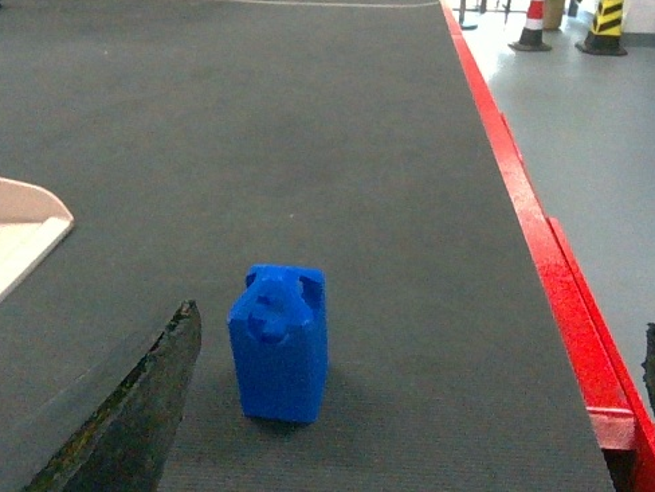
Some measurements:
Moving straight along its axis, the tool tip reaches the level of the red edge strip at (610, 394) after 151 millimetres.
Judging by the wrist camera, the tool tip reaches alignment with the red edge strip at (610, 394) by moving down.
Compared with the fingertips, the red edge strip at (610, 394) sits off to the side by 143 millimetres right.
